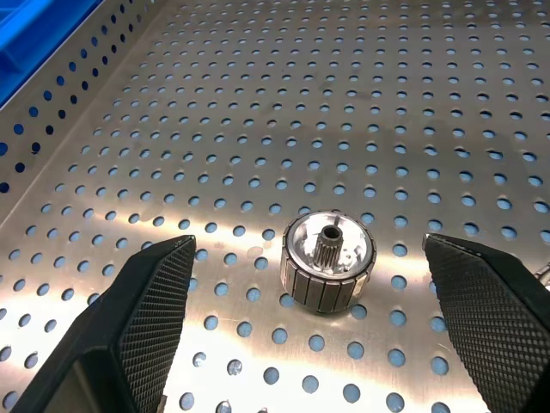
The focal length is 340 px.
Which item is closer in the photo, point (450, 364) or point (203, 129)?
point (450, 364)

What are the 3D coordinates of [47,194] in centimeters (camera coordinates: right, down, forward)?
(-14.5, -0.8, 22.0)

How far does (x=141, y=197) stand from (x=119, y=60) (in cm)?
15.7

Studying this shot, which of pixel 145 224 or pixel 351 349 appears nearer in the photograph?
pixel 351 349

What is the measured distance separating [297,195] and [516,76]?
0.570 feet

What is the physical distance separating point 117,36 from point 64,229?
182 mm

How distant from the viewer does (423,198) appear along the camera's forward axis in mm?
184

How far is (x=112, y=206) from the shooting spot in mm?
208

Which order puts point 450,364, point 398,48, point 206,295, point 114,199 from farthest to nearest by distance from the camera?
point 398,48 → point 114,199 → point 206,295 → point 450,364

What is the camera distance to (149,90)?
269 millimetres

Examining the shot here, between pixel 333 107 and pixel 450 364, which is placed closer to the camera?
pixel 450 364

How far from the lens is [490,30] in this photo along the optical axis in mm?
258

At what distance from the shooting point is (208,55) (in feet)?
0.940

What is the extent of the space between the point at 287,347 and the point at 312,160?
0.109 m

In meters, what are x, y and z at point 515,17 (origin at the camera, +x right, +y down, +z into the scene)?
(0.191, -0.148, 0.263)

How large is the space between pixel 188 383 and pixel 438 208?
14.9 cm

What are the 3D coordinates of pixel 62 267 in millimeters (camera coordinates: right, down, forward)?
(-115, 33, 188)

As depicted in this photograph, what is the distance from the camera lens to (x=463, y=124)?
0.209 meters

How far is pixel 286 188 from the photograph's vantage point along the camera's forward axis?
19.9 centimetres

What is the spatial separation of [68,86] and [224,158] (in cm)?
13.5

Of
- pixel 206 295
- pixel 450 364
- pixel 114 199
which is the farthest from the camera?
pixel 114 199

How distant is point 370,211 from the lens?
0.184 meters

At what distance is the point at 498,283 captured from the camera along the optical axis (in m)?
0.071
